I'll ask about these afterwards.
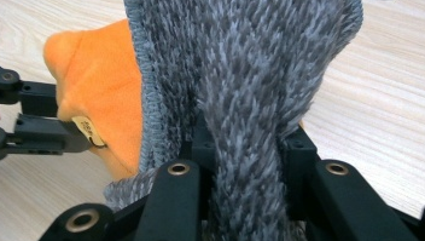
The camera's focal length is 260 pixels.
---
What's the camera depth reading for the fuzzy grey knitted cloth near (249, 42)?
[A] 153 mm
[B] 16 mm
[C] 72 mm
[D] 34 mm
C

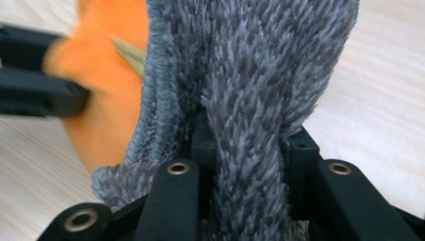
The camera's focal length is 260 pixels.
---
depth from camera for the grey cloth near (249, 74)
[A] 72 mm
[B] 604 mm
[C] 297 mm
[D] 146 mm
A

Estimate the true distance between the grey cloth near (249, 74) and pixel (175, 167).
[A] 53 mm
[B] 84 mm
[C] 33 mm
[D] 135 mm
C

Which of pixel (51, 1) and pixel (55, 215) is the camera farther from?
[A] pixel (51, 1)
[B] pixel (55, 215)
A

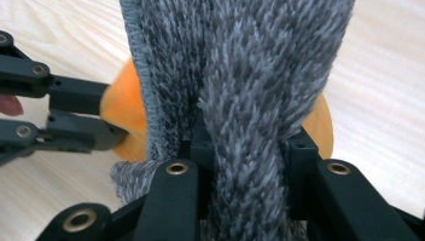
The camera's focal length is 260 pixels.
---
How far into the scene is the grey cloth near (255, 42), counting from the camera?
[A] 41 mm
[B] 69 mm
B

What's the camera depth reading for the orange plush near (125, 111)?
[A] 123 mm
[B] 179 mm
A

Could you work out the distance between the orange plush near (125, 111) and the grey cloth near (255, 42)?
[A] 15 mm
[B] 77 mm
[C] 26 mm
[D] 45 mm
B

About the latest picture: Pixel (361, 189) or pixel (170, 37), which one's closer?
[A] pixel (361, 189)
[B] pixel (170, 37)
A

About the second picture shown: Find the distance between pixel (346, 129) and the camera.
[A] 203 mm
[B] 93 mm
A

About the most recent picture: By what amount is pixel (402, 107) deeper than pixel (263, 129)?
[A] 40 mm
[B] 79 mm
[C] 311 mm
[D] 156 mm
D

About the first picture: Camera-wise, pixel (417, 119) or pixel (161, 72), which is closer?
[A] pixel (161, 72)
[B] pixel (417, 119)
A

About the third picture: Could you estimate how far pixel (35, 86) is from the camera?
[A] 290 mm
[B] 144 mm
B

